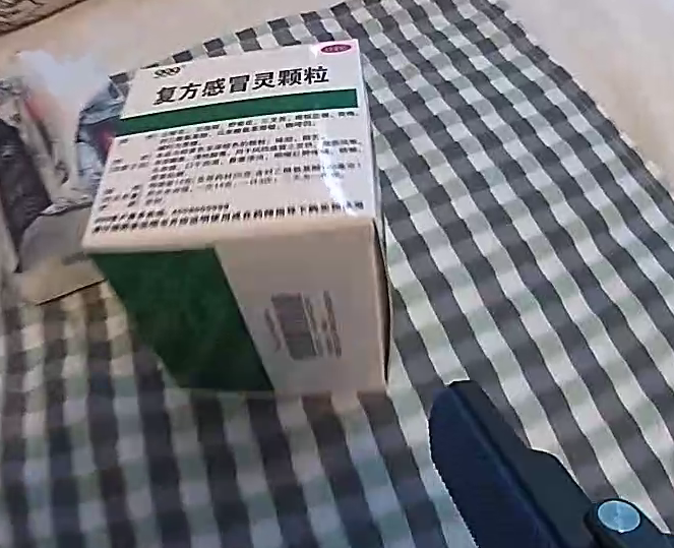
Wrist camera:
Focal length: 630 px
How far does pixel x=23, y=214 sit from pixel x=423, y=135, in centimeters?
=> 17.5 centimeters
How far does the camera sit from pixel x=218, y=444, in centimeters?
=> 19.7 centimeters
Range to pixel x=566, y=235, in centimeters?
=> 23.2 centimeters
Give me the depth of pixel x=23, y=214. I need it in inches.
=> 9.3 inches
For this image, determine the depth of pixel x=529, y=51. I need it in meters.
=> 0.291 meters
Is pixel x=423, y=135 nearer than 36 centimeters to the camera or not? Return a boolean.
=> True
